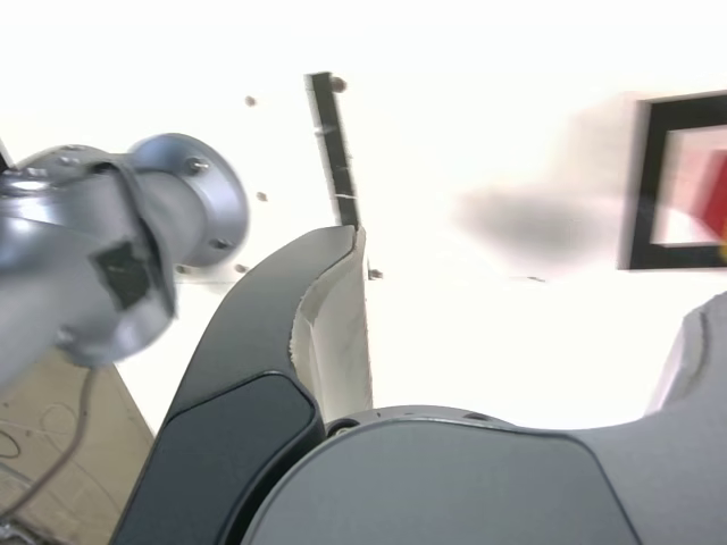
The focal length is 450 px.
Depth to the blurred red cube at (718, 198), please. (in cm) 25.6
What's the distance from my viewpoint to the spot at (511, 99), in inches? 10.2
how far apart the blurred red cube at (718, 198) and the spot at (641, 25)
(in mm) 109
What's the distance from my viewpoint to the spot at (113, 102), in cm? 32.0
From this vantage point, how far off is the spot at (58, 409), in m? 2.043
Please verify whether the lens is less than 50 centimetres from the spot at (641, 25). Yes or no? Yes.
